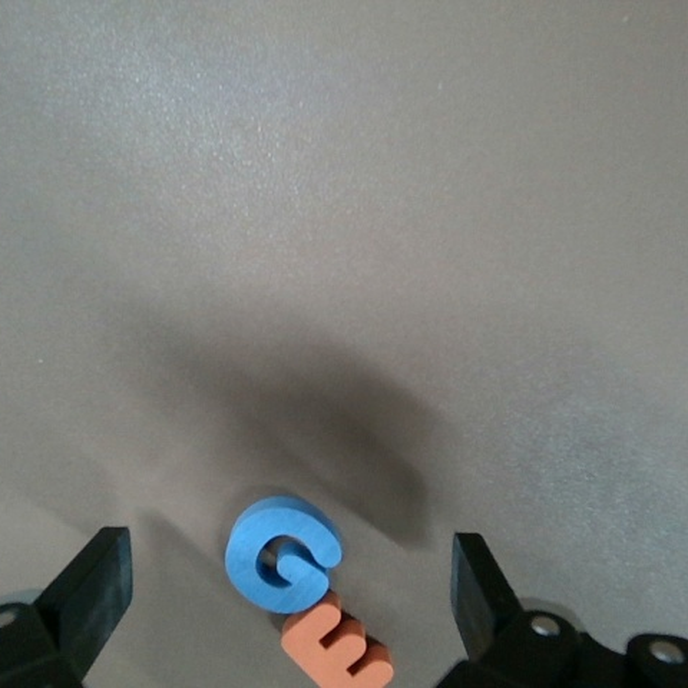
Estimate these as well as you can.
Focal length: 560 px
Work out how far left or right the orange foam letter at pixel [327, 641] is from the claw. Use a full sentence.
Centering the tool tip on the orange foam letter at pixel [327, 641] calls for a sideways translation of 1.0 cm to the right.
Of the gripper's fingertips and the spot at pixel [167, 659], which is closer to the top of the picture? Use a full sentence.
The gripper's fingertips are closer to the top edge than the spot at pixel [167, 659].
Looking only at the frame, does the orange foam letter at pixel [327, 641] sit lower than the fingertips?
Yes.
